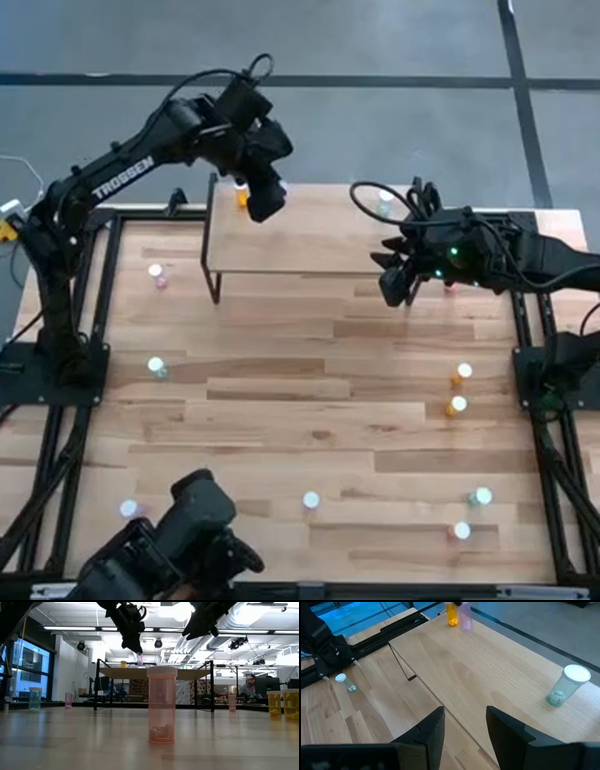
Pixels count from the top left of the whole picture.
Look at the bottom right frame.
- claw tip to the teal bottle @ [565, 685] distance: 15.0 cm.
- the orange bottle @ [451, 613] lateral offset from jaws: Left 1.6 cm.
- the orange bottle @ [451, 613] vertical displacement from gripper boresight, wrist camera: Up 9.2 cm.
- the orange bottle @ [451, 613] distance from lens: 34.1 cm.
